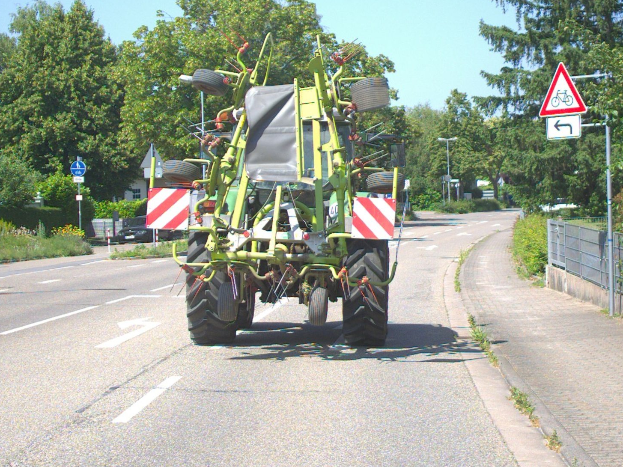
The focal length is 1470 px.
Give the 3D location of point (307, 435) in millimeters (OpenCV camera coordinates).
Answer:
(-27, 1404, 10239)

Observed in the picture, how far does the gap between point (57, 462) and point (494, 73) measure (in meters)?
45.2

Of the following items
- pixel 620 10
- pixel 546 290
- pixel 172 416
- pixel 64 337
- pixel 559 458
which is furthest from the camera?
pixel 620 10

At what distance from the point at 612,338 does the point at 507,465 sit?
8535mm

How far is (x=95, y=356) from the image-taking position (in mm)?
15978

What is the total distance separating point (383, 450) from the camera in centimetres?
967

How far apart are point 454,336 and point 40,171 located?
162ft

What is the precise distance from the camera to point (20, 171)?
2588 inches

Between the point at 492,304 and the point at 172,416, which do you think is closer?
the point at 172,416

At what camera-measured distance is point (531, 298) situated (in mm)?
25462

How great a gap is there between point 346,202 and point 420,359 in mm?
1996

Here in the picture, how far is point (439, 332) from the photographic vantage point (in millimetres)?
19447

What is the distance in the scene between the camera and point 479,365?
49.9ft

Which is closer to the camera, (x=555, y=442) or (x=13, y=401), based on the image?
(x=555, y=442)

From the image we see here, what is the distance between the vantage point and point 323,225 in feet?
52.5

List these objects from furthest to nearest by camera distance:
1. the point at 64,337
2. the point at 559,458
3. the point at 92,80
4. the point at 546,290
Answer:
1. the point at 92,80
2. the point at 546,290
3. the point at 64,337
4. the point at 559,458

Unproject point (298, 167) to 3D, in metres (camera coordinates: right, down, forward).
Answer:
(-0.13, -0.65, 14.39)

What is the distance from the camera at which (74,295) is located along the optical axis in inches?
1082

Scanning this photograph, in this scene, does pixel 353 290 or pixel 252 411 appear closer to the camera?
pixel 252 411

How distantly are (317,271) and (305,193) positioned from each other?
2182 mm

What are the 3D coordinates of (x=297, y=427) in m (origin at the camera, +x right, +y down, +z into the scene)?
(-0.10, 1.41, 10.72)

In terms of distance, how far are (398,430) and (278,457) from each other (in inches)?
58.6

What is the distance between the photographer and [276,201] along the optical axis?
16889 millimetres
